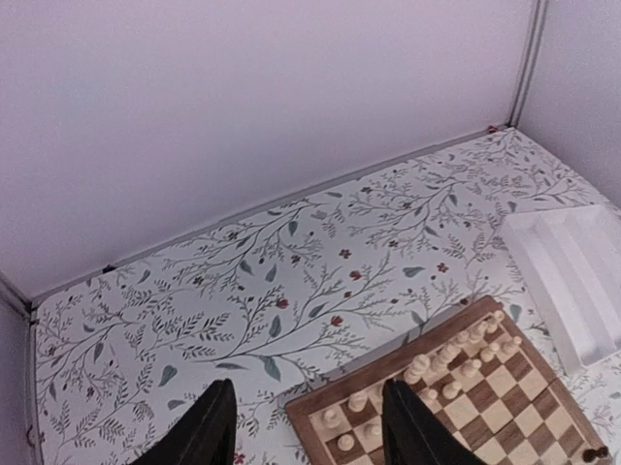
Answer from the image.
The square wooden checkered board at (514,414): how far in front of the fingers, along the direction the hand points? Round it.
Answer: Looks like 10 cm.
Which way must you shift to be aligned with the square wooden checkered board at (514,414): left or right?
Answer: Confirmed: right.
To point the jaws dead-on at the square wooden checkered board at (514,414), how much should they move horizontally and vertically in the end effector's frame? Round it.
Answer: The gripper should go 22 cm to the right and 21 cm down.
